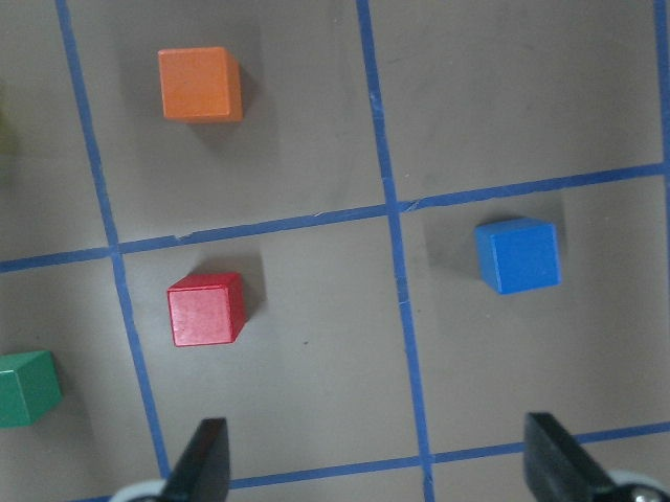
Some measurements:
Estimate the distance from the camera to the point at (450, 480).
a) 79.5 cm b) 46.0 cm
b
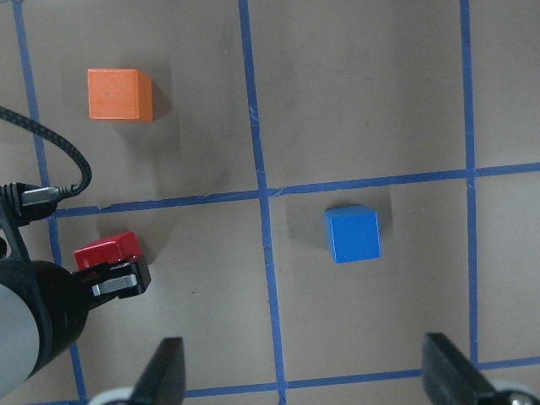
Estimate the distance from the camera to the point at (386, 359).
a) 87.5 cm b) 47.6 cm
b
